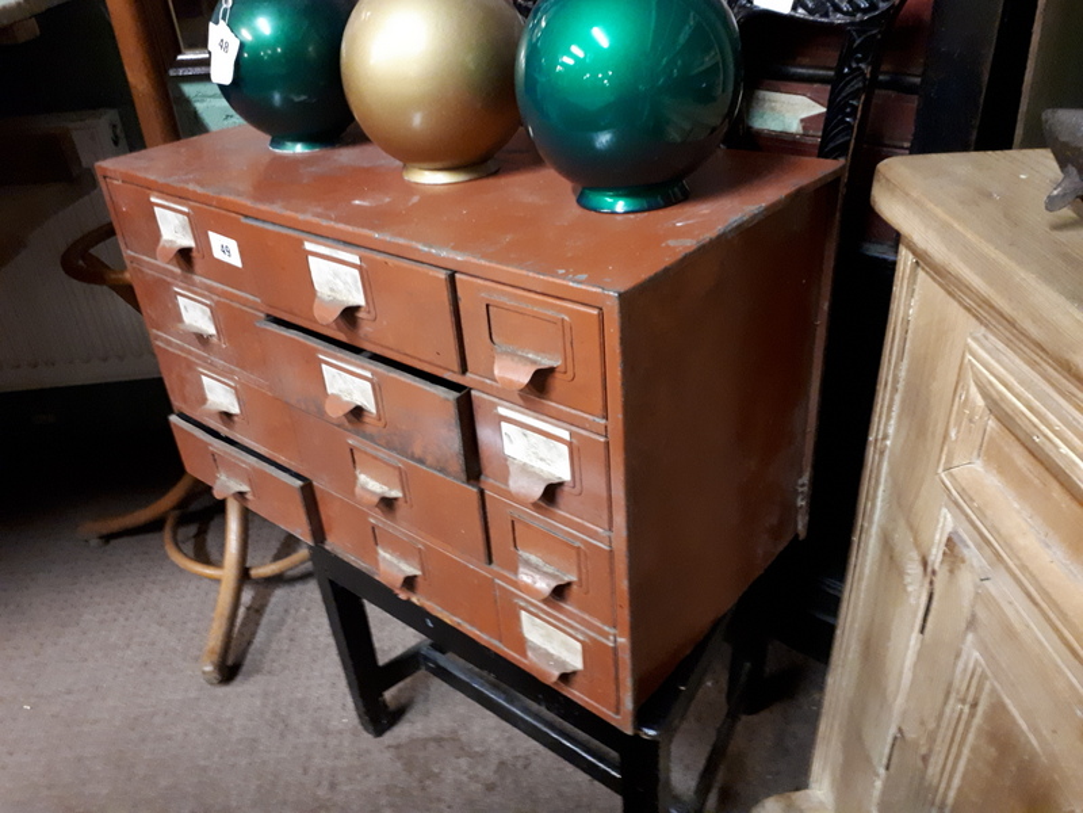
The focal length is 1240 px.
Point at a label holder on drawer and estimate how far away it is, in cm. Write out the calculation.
Pixel: (534, 454)
Endpoints: (517, 412), (544, 492)
Apparent size = √((544 - 517)² + (492 - 412)²) = 84 px
Real size ≈ 7.6 cm
Distance = focal length × real size / apparent size = 1240 × 7.6 / 84 = 112.2 cm
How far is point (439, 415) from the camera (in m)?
1.16
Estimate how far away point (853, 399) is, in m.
1.53
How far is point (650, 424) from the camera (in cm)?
107.2
